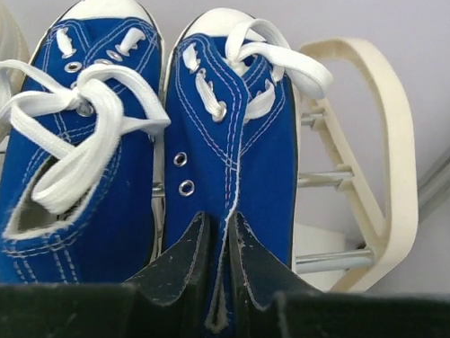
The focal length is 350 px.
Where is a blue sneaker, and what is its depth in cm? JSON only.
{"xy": [72, 222], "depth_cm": 11.6}
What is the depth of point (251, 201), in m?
0.15
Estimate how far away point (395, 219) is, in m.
0.18
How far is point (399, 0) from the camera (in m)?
0.32
